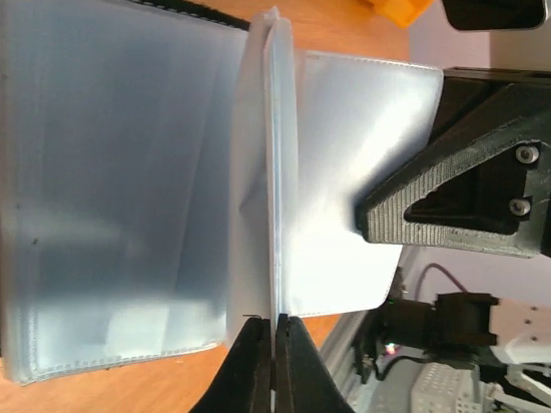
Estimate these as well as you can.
How far away from the viewer does the spot at 4,112 sit?
A) 6.5 cm
B) 9.5 cm
C) 13.8 cm

B

The spot at 220,135 is how far from the camera?
A) 13.3 cm
B) 20.3 cm

A

What's the depth of the spot at 372,208 in this frame?
A) 40.5 cm
B) 13.5 cm
C) 23.4 cm

B

Which would the camera see as farther away: the spot at 384,376 or the spot at 158,173?
A) the spot at 384,376
B) the spot at 158,173

A

how far away is the spot at 384,376 from the spot at 4,112
A) 205.5 cm
B) 59.6 cm
C) 110.7 cm
D) 32.1 cm

B

distance from camera to the spot at 320,304?
A) 14.3 cm
B) 60.3 cm
C) 7.0 cm
D) 29.4 cm

A

From the camera, how far is the spot at 43,270?
A) 17.0 cm
B) 11.1 cm
C) 26.1 cm

B

